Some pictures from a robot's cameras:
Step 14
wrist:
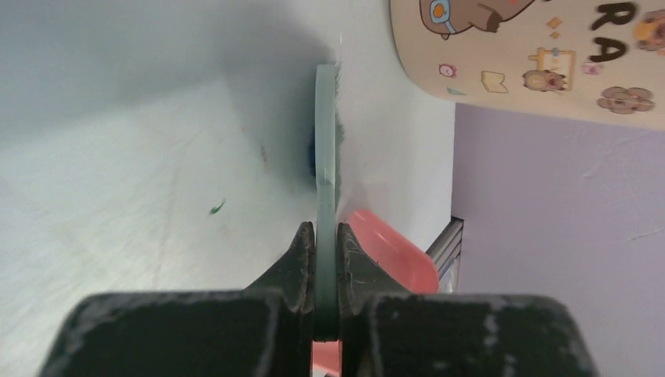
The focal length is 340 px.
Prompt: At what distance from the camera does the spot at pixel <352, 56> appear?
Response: About 0.268 metres.

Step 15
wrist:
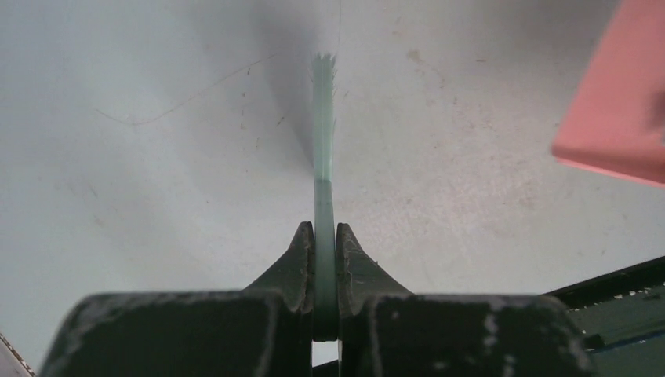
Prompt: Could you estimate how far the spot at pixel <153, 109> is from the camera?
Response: About 0.290 metres.

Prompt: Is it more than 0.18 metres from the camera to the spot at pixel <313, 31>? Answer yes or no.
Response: Yes.

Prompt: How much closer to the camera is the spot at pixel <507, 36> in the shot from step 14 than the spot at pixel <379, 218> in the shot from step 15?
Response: 0.087 metres.

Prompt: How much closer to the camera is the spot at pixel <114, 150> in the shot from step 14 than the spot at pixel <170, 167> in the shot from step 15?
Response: 0.149 metres.

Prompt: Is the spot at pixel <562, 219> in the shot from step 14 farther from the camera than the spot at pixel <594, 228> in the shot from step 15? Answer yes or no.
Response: Yes.

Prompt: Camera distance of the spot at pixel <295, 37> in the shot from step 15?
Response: About 0.273 metres.

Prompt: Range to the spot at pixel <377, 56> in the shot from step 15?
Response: About 0.277 metres.

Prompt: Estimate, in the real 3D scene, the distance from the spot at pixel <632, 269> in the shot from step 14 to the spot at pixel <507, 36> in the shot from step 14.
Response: About 0.427 metres.

